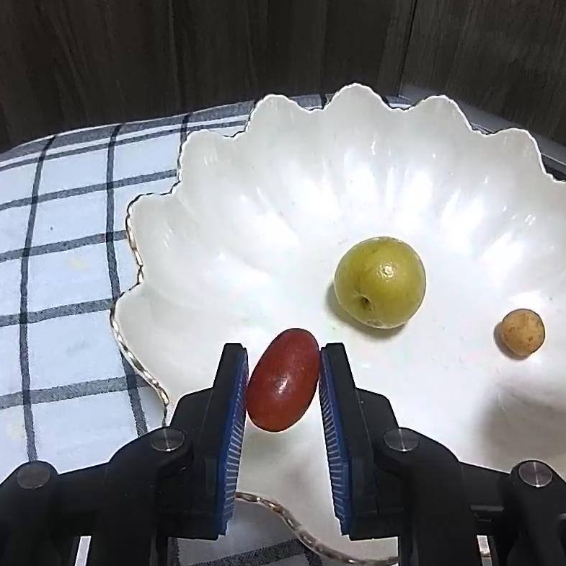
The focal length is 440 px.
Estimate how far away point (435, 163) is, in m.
0.294
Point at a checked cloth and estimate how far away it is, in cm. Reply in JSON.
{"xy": [0, 273], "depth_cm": 25.0}
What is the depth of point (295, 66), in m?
0.613
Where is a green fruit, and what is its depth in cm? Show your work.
Pixel: (380, 283)
Edge pixels: (335, 269), (424, 295)
Size in pixels = √((424 - 335)² + (295 - 269)²) = 93 px
Actual size ≈ 4.8 cm
Distance = focal length · actual size / size in pixels = 440 · 4.8 / 93 = 22.7 cm
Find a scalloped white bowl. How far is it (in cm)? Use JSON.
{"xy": [440, 158], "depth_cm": 29.3}
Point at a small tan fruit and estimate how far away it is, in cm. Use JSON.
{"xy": [520, 332], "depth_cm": 21.6}
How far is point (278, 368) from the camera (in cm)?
10.8
